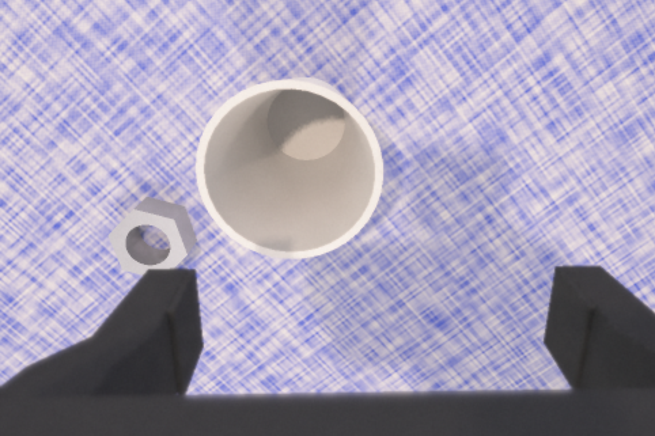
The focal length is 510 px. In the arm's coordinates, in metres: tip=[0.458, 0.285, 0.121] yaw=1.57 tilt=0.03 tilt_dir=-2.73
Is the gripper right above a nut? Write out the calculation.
Nut: pixel (142, 251)
Going straight down, the gripper lands at: (360, 180)
Offset right in the image: about -0.124 m
Offset up in the image: about -0.065 m
Image right, in the arm's axes = (cos(yaw), sin(yaw)) = (cos(1.57), sin(1.57)) = (0.001, 1.000)
Image up, in the arm's axes = (-sin(yaw), cos(yaw)) = (-1.000, 0.001)
Move = offset right * image right + offset up * image up = -0.124 * (0.001, 1.000) + (-0.065) * (-1.000, 0.001) = (0.065, -0.124) m
Target = tip + move = (0.458, 0.285) + (0.065, -0.124) = (0.523, 0.161) m
Length of the move = sqrt(0.065^2 + (-0.124)^2) = 0.140 m
Lined up (within 0.02 m)? 0.140 >= 0.02, so no
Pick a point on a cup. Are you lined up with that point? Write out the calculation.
Cup: pixel (290, 169)
Going straight down, the gripper lands at: (360, 180)
Offset right in the image: about -0.035 m
Offset up in the image: about -0.012 m (measured in the arm's xy plane; from this camera angle, the point appears above the landing spot)
Image right, in the arm's axes = (cos(yaw), sin(yaw)) = (cos(1.57), sin(1.57)) = (0.001, 1.000)
Image up, in the arm's axes = (-sin(yaw), cos(yaw)) = (-1.000, 0.001)
Move = offset right * image right + offset up * image up = -0.035 * (0.001, 1.000) + (-0.012) * (-1.000, 0.001) = (0.012, -0.035) m
Target = tip + move = (0.458, 0.285) + (0.012, -0.035) = (0.470, 0.250) m
Length of the move = sqrt(0.012^2 + (-0.035)^2) = 0.037 m
Lined up (within 0.02 m)? 0.037 >= 0.02, so no
